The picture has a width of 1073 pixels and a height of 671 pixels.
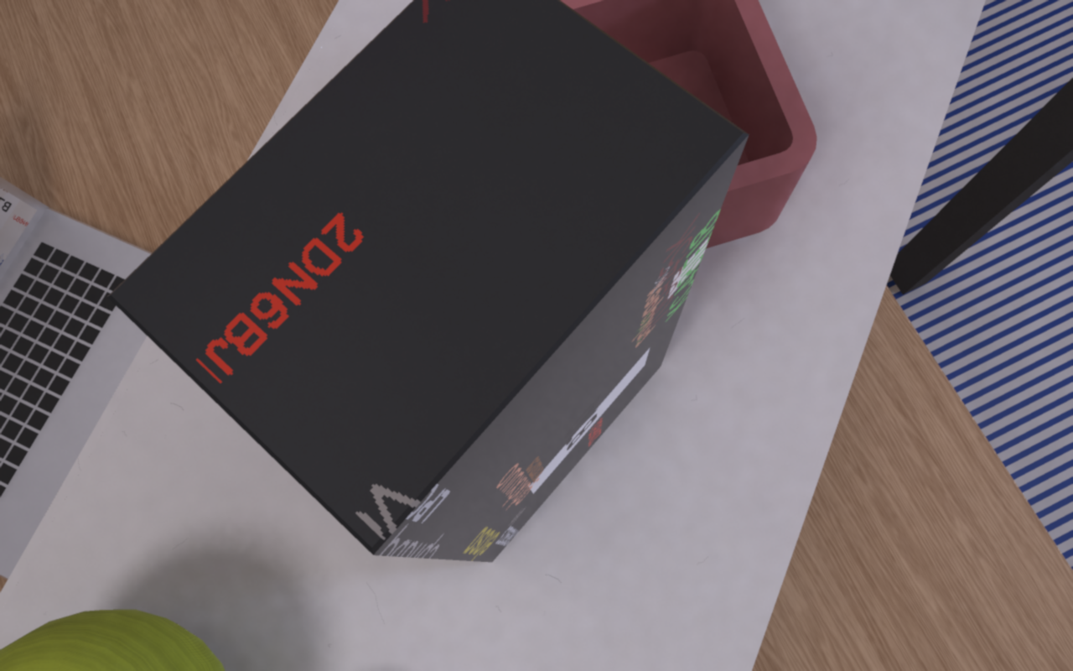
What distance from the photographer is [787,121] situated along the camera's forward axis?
0.278m

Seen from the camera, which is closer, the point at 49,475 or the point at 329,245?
the point at 329,245

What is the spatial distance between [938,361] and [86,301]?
5.001ft

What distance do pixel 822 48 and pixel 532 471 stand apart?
233mm

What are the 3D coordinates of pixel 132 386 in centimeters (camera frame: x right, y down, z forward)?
(-15.6, 2.0, 31.9)

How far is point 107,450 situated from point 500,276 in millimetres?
241

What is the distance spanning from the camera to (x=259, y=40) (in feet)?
3.051

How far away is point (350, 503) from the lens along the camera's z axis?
5.10 inches

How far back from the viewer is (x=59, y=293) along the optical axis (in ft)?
2.774

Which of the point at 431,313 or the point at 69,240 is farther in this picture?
the point at 69,240

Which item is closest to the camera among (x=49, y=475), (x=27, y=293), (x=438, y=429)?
(x=438, y=429)

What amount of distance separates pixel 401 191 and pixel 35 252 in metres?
0.874

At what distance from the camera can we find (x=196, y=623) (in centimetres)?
29.4

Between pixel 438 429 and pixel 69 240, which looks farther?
pixel 69 240

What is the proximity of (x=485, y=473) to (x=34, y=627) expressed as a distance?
23.2cm

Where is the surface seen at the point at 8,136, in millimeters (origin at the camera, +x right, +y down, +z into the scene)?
(-584, -221, 914)

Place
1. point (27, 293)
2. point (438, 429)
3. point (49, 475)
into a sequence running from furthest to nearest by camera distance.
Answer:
point (27, 293) → point (49, 475) → point (438, 429)

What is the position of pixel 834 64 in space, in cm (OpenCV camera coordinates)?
(12.3, -11.2, 34.0)

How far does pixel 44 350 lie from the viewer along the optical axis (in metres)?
0.829

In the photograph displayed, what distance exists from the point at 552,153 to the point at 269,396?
0.207 ft

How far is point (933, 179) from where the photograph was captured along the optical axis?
178.2 centimetres

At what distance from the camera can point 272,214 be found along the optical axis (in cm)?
14.4

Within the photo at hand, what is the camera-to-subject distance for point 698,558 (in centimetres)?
29.1
